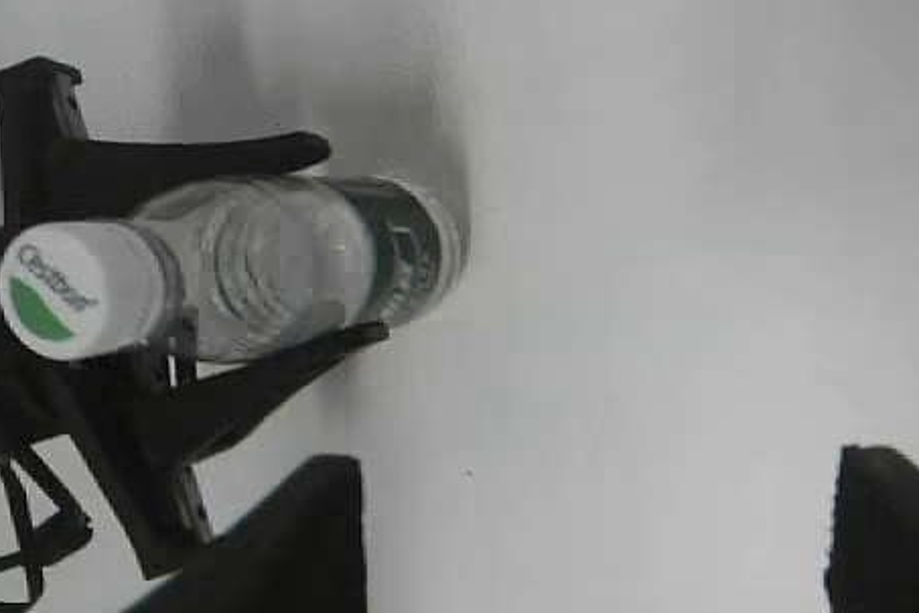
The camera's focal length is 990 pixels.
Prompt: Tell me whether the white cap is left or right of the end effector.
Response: Left

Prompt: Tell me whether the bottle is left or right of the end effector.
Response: Left

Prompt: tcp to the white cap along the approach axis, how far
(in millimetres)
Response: 111 mm

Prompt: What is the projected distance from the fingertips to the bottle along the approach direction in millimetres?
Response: 152 mm

